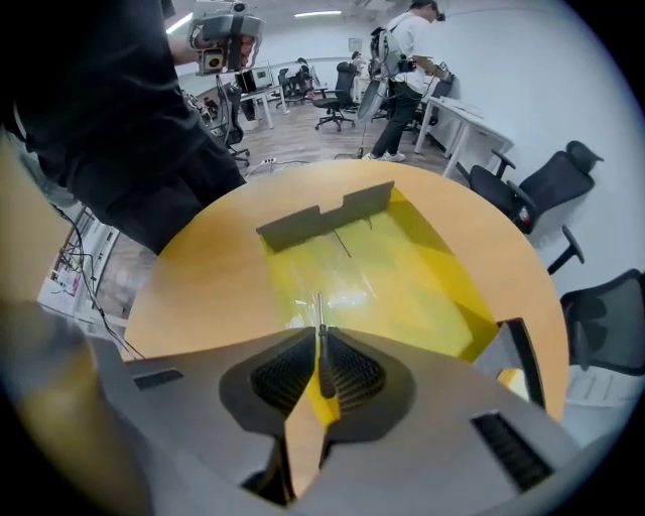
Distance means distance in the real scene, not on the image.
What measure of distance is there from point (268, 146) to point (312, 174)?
2.263 m

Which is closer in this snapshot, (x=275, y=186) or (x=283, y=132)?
(x=275, y=186)

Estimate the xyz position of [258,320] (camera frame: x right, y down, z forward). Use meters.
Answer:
(-0.084, 0.085, 0.179)

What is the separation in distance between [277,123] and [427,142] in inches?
108.87

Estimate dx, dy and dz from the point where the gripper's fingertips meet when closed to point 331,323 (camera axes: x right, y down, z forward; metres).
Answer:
(0.016, 0.027, 0.063)

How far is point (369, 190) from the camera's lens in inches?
7.58

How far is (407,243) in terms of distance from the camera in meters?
0.207

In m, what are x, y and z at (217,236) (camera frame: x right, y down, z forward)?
(-0.199, -0.035, 0.249)

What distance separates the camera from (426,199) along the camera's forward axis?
24.8cm

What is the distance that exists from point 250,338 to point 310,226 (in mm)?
169

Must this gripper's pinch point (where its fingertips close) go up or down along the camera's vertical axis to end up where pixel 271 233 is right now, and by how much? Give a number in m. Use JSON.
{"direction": "up", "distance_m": 0.081}

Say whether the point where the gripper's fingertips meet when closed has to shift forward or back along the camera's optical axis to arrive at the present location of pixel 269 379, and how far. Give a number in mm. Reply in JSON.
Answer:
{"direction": "back", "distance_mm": 51}

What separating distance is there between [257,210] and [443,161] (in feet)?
8.145

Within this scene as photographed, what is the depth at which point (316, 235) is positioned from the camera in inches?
8.93

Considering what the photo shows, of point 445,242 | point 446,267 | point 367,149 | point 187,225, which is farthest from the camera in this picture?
point 367,149

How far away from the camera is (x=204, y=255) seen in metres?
0.233

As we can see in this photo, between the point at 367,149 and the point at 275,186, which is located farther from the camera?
the point at 367,149

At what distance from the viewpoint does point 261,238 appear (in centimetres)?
18.0

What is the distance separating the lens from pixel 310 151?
5.557 feet

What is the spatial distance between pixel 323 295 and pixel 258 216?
185 mm

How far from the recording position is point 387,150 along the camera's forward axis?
1.461 meters

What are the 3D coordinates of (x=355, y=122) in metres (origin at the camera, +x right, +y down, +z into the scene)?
(0.556, -2.336, 2.137)

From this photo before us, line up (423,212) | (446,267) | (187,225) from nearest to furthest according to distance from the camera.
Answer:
1. (446,267)
2. (423,212)
3. (187,225)

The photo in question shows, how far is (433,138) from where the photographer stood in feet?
5.791

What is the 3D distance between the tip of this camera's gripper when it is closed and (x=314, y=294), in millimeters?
81

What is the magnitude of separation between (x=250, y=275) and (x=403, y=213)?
9.50 inches

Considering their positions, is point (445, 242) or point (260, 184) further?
point (260, 184)
